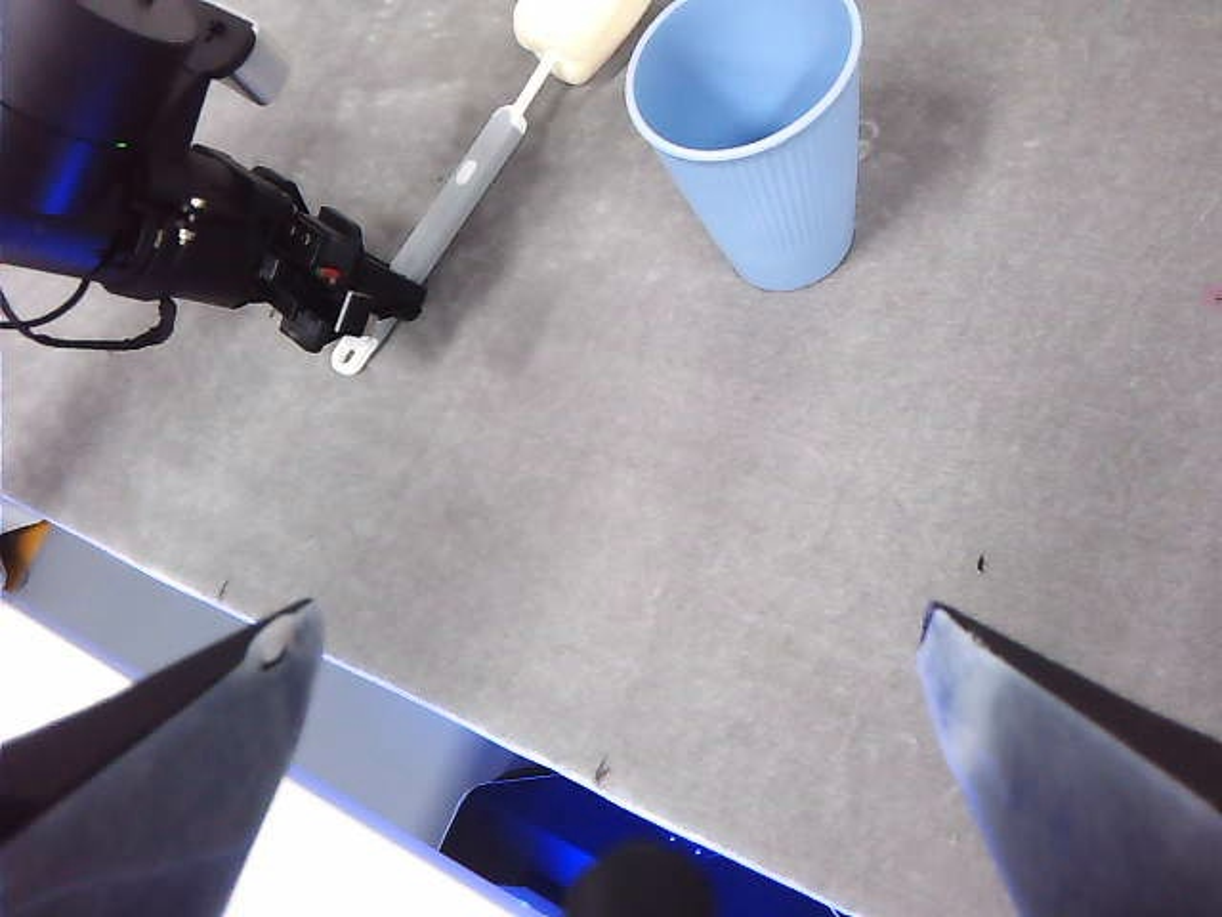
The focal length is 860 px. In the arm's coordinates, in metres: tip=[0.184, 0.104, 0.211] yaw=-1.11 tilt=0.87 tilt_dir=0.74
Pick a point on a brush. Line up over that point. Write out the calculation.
Brush: pixel (468, 182)
Spot straight below the gripper: (795, 768)
Error right in the image ≈ -0.142 m
Error up in the image ≈ 0.287 m
Image right, in the arm's axes = (cos(yaw), sin(yaw)) = (cos(-1.11), sin(-1.11)) = (0.445, -0.896)
Image up, in the arm's axes = (-sin(yaw), cos(yaw)) = (0.896, 0.445)
Move = error right × image right + error up × image up = -0.142 × (0.445, -0.896) + 0.287 × (0.896, 0.445) = (0.194, 0.255) m
Target = tip + move = (0.184, 0.104) + (0.194, 0.255) = (0.378, 0.359) m
Length of the move = √(0.194² + 0.255²) = 0.320 m
Lined up before the move (within 0.02 m)? 0.320 ≥ 0.02, so no
